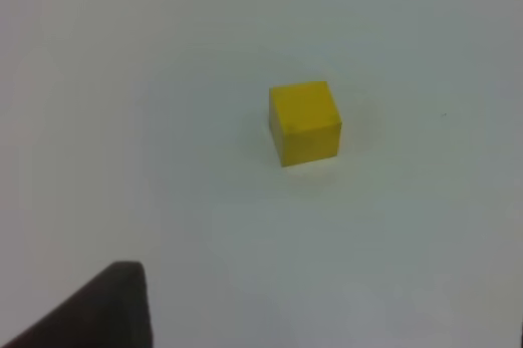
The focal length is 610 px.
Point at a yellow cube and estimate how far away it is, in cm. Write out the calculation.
Pixel: (304, 114)
Edge pixels: (298, 84), (313, 159)
Span in the image = √((313 - 298)² + (159 - 84)²) = 76 px
Actual span ≈ 5.2 cm
Depth = focal length × actual span / span in the image = 610 × 5.2 / 76 = 41.7 cm
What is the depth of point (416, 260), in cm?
38.1
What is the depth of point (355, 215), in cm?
39.8
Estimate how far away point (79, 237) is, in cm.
37.9
